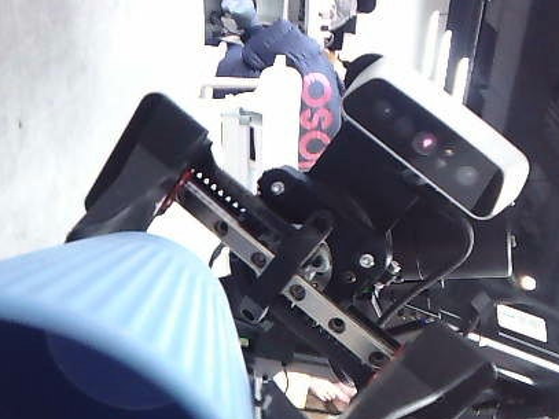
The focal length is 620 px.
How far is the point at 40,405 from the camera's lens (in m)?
0.146

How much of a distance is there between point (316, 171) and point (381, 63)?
5.4 centimetres

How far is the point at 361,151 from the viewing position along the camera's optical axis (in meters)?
0.244

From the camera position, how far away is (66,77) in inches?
16.35

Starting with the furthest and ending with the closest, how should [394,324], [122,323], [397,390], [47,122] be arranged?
[47,122], [394,324], [397,390], [122,323]

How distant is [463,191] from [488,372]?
62 mm

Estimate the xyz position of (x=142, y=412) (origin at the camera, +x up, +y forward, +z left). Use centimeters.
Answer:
(-5.4, 16.2, 3.7)

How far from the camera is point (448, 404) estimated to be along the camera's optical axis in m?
0.213

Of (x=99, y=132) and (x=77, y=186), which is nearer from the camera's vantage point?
(x=77, y=186)

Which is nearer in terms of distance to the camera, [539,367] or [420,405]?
[420,405]

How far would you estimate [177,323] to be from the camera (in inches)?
3.50

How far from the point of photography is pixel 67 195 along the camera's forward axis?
0.423 metres

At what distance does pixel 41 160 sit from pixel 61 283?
0.324 metres

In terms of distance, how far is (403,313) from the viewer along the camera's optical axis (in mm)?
256

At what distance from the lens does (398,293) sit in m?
0.268

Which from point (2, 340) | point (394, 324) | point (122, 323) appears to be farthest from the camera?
point (394, 324)

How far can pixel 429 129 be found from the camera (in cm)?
21.7

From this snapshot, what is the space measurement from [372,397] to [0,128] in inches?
9.65

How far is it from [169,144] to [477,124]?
0.106m

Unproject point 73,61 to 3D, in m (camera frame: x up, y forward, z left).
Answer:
(0.100, 0.425, 0.139)

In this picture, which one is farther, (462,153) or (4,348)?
(462,153)

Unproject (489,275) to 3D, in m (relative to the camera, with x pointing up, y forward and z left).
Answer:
(-0.027, 0.261, -0.087)

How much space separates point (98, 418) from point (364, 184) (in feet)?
0.453
